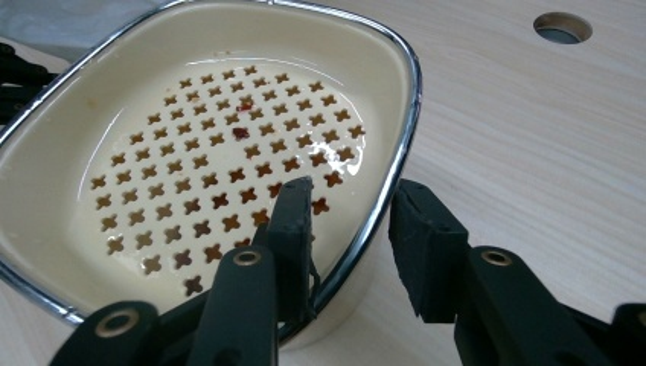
The range from the camera to pixel (572, 229) is 0.215 meters.
The estimated distance from pixel (572, 229) to pixel (625, 121) is 0.112 meters.
The distance between the lens and pixel (89, 121) is 0.173 meters.
From where the picture was taken, pixel (517, 272) is about 0.065 meters away.
Of pixel (79, 240) and pixel (625, 121), the camera is farther from pixel (625, 121).
A straight line from pixel (79, 240) to pixel (265, 147) would be 0.094 meters long.
Measured point to point, pixel (517, 272) and pixel (285, 58) are 0.168 meters apart.
Measured from the camera, pixel (285, 58) is 0.193 meters away.
